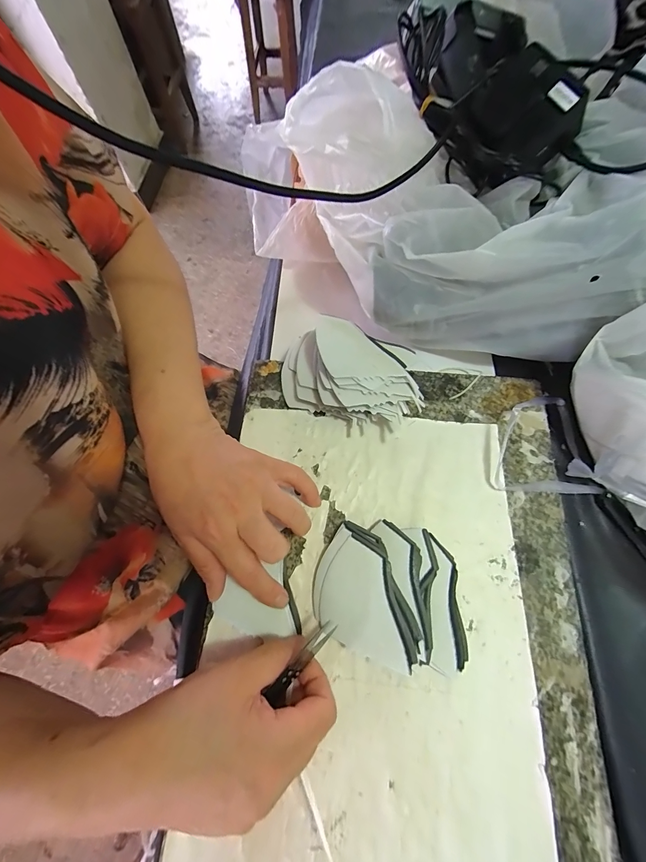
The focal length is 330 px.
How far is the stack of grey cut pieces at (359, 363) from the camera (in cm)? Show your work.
Edge pixels: (280, 374), (423, 398)
Actual size ≈ 13.9 cm
Size in the image = √((423 - 280)² + (398 - 374)²) = 145 px
Depth = focal length · actual size / size in the image = 330 · 13.9 / 145 = 31.6 cm
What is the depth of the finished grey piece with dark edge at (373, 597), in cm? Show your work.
Edge pixels: (344, 521), (410, 675)
Actual size ≈ 13.2 cm
Size in the image = √((410 - 344)² + (675 - 521)²) = 168 px
Depth = focal length · actual size / size in the image = 330 · 13.2 / 168 = 25.9 cm
